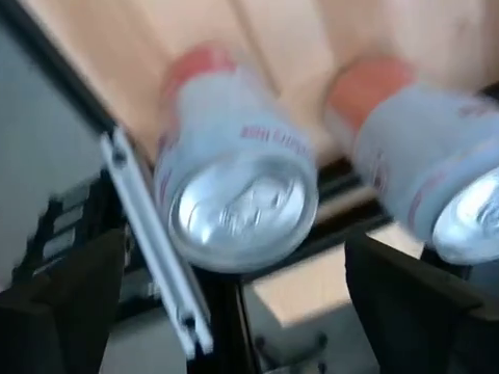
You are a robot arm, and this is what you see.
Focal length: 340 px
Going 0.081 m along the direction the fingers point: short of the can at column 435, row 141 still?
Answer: no
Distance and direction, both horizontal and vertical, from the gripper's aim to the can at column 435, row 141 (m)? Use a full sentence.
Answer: Pointing the fingers straight at the can at column 435, row 141 calls for a shift of 0.089 m to the right and 0.024 m up.
